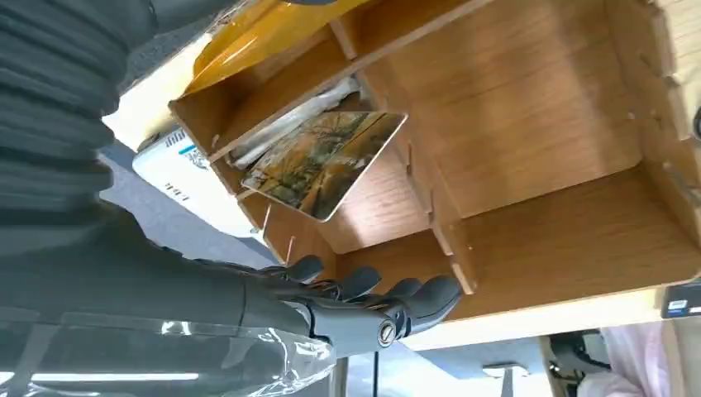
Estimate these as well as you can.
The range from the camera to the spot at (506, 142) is 7.8 in.
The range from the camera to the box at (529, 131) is 7.6 in.
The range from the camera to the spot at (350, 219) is 10.2 in.
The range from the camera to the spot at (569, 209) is 7.8 in.
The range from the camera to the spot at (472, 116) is 7.6 in.
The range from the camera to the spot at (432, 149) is 8.3 in.
